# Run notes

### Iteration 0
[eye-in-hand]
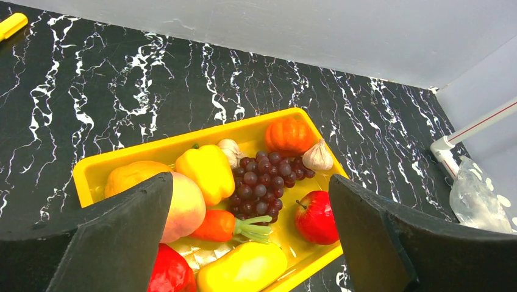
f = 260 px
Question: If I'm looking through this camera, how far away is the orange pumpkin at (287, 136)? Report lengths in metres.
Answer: 0.429


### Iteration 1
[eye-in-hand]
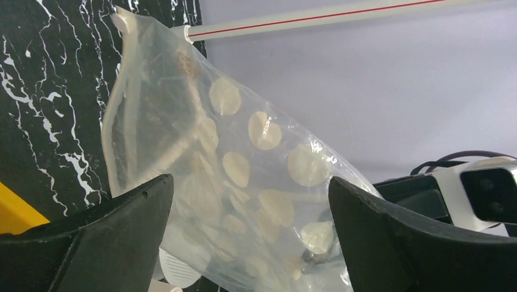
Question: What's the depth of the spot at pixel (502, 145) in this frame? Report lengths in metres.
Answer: 0.569

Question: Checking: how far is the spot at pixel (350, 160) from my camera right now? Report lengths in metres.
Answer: 0.691

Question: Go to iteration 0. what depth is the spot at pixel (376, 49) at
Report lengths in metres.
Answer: 0.675

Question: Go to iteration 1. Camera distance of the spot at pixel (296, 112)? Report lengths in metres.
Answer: 0.689


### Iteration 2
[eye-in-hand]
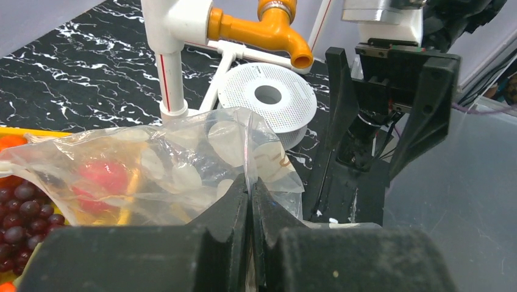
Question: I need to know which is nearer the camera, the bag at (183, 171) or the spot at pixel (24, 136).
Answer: bag at (183, 171)

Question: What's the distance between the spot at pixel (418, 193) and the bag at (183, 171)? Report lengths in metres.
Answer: 0.510

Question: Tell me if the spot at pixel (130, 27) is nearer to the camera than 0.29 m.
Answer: no


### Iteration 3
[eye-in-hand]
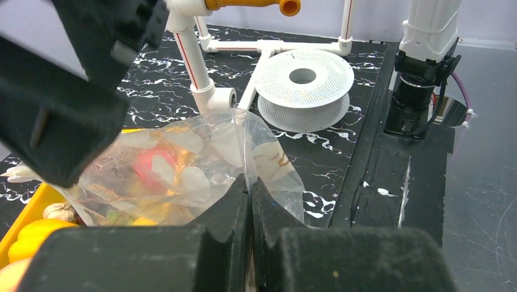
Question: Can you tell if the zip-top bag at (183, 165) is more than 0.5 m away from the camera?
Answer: no

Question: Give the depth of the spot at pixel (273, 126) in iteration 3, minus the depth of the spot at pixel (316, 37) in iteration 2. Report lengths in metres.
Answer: -0.128

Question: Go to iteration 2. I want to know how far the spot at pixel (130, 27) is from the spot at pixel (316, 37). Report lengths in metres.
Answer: 0.492

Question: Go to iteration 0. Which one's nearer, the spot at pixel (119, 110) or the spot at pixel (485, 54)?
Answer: spot at pixel (119, 110)

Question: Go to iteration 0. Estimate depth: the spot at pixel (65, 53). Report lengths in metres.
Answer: 0.448

